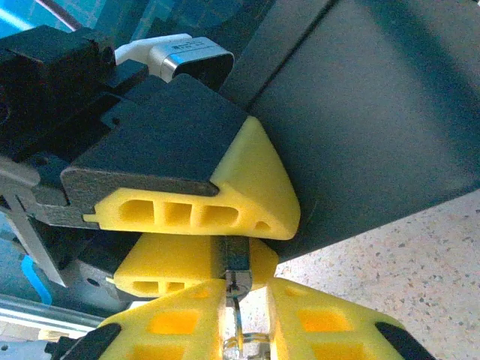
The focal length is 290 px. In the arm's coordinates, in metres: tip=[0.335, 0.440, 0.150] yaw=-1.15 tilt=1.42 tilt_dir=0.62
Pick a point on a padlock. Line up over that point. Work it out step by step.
Padlock: pixel (237, 259)
Going straight down, the gripper lands at: (245, 292)
Offset right in the image ~ 0.006 m (as if seen from straight overhead; perspective puts the point's pixel left of the landing spot)
Offset up in the image ~ 0.006 m
Image right, in the arm's axes = (cos(yaw), sin(yaw)) = (cos(-1.15), sin(-1.15)) = (0.408, -0.913)
Image up, in the arm's axes = (-sin(yaw), cos(yaw)) = (0.913, 0.408)
Move = offset right * image right + offset up * image up = 0.006 * (0.408, -0.913) + 0.006 * (0.913, 0.408) = (0.008, -0.003) m
Goal = tip + move = (0.335, 0.440) + (0.008, -0.003) = (0.343, 0.437) m
Distance to move = sqrt(0.008**2 + (-0.003)**2) = 0.009 m
Lined up before the move (within 0.02 m)? 0.009 < 0.02, so yes
